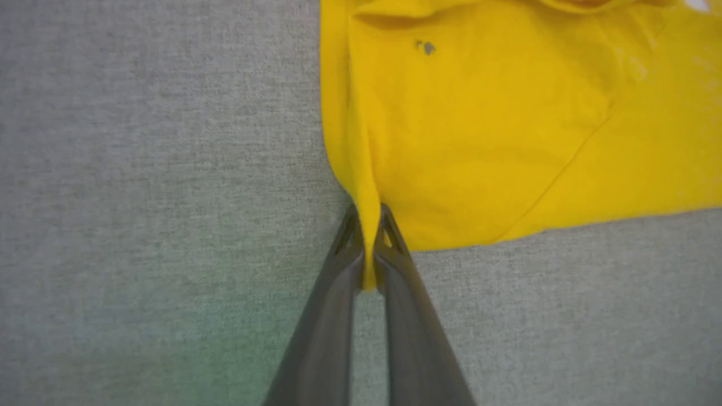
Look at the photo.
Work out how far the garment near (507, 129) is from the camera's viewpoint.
The camera is 0.100m from the garment near (507, 129).
